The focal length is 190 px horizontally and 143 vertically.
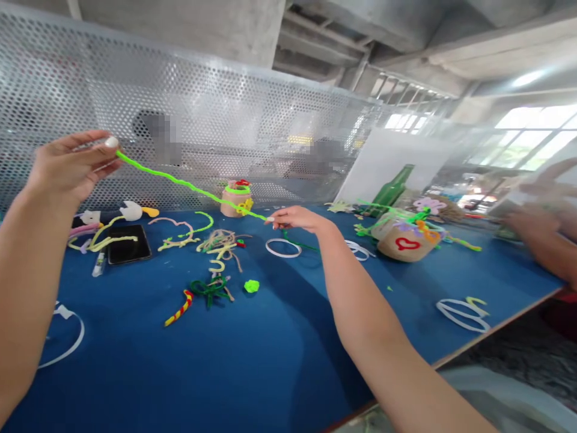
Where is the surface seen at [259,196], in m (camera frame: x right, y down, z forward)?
(-0.137, -0.128, 0.902)

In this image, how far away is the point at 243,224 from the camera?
1.882 feet

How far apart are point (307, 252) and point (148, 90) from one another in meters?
3.305

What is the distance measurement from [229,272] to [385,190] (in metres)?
0.743

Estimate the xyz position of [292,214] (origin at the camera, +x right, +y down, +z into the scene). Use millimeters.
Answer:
(6, -5, 437)

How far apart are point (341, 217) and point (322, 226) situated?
1.553 ft

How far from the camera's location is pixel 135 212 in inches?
16.94

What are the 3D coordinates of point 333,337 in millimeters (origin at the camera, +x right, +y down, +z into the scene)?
(59, 224, 293)

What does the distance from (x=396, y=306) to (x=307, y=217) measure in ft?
0.834

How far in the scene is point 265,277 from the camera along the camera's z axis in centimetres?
36.7

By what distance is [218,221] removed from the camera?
0.553 m

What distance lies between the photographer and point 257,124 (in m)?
2.407

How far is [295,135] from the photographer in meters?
2.686

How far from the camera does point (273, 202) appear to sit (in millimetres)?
843

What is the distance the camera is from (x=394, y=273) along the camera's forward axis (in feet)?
1.686

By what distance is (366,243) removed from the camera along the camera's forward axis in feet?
2.128

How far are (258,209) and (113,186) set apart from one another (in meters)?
0.518

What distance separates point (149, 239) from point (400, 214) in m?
0.678
